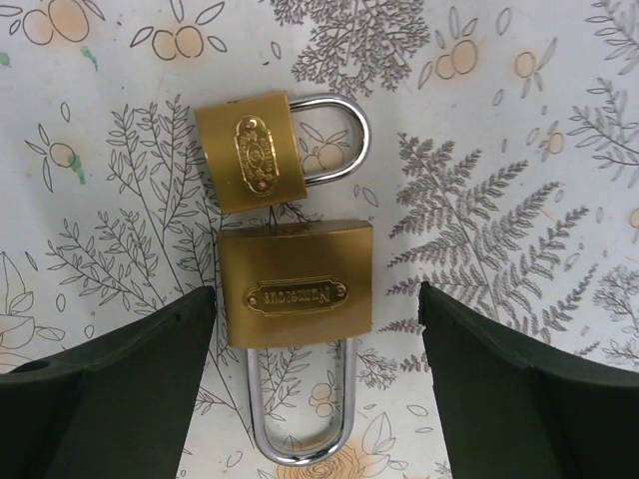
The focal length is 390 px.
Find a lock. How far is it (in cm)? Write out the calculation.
Position in the image: (250, 144)
Opposite edges: (207, 163), (367, 127)
Size in pixels = √((367 - 207)² + (163 - 127)²) = 164 px
Real size ≈ 5.7 cm
Depth = focal length × real size / size in pixels = 390 × 5.7 / 164 = 13.6 cm
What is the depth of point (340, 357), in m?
0.174
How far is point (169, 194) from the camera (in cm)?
14.2
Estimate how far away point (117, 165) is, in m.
0.137
